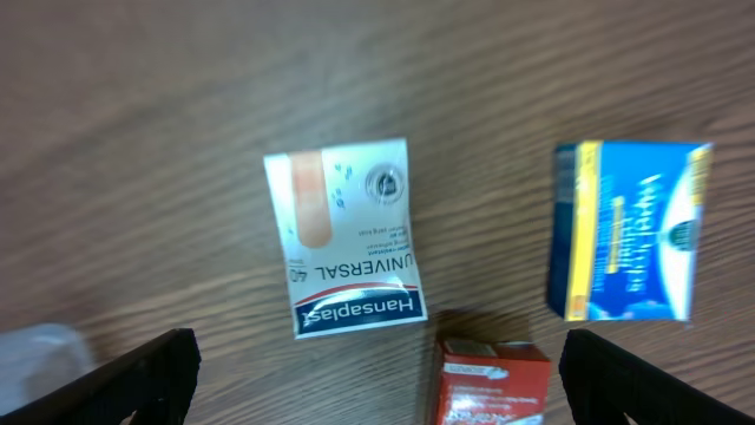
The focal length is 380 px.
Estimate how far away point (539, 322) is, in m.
0.268
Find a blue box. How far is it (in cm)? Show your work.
Pixel: (630, 183)
Edge pixels: (624, 319), (634, 141)
Apparent size = √((634 − 624)² + (319 − 141)²) = 178 px
Actual size ≈ 11.0 cm
Depth = focal length × actual size / apparent size = 380 × 11.0 / 178 = 23.5 cm
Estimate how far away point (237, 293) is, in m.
0.253
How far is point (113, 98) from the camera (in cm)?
23.5
